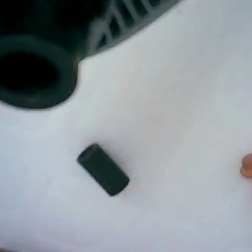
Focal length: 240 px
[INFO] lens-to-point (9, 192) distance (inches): 12
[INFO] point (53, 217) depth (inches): 12
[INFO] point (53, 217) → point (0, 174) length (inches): 4
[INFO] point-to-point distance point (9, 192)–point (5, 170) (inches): 1
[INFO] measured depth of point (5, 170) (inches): 13
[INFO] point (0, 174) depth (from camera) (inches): 13
